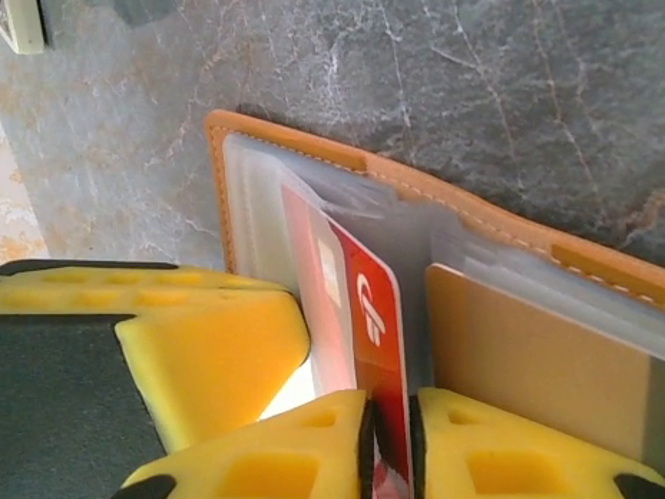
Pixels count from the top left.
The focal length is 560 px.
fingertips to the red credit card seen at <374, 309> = 2.2 centimeters
